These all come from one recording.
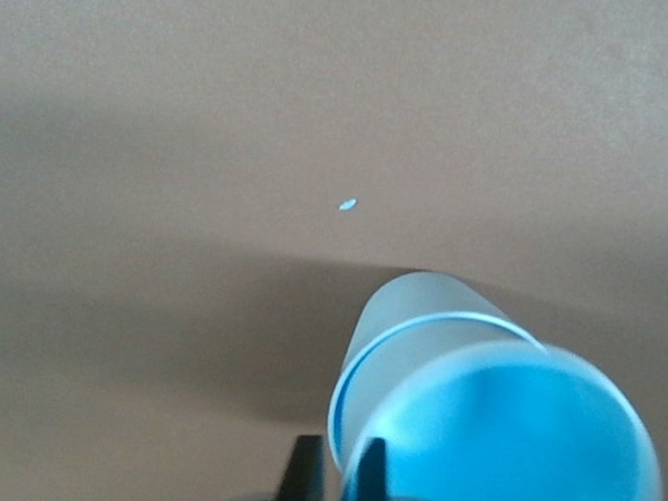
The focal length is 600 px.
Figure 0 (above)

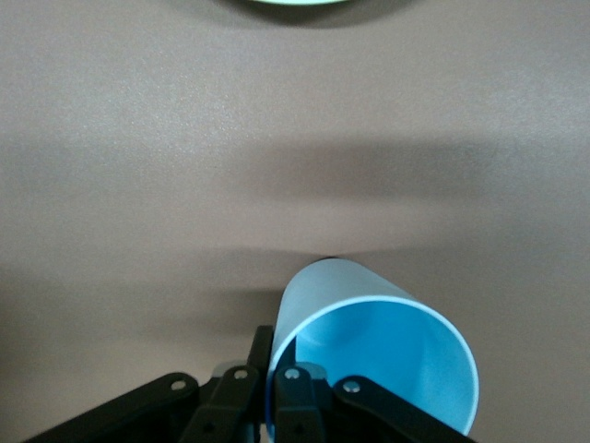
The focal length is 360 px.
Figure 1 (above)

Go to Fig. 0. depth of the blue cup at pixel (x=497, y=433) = 8.0 inches
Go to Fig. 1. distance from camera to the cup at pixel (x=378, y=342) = 7.4 inches
